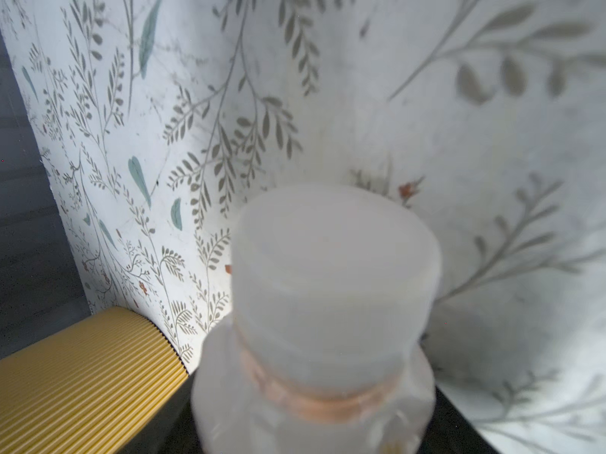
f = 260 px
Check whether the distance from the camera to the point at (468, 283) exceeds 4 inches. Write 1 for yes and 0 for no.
0
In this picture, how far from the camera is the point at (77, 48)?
6.1 inches.
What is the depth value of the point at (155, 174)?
6.0 inches.
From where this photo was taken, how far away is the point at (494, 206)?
2.4 inches.
